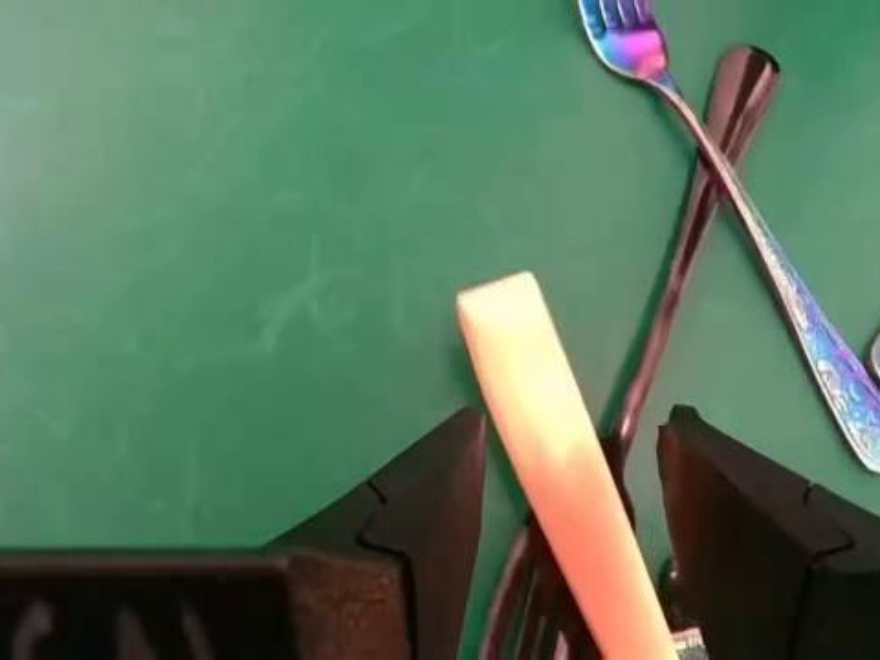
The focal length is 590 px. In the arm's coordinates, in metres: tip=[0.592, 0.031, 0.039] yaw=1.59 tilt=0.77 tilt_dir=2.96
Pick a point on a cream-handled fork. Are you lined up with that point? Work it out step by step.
Cream-handled fork: pixel (552, 479)
Going straight down, the gripper lands at: (547, 452)
Offset right in the picture ≈ 0.002 m
Offset up in the picture ≈ -0.005 m
Picture right, in the arm's axes = (cos(yaw), sin(yaw)) = (cos(1.59), sin(1.59)) = (-0.019, 1.000)
Picture up, in the arm's axes = (-sin(yaw), cos(yaw)) = (-1.000, -0.019)
Move = offset right · picture right + offset up · picture up = 0.002 · (-0.019, 1.000) + (-0.005) · (-1.000, -0.019) = (0.005, 0.002) m
New position = tip + move = (0.592, 0.031) + (0.005, 0.002) = (0.597, 0.033) m
Length of the move = √(0.005² + 0.002²) = 0.005 m
Lined up (within 0.02 m)? 0.005 < 0.02, so yes
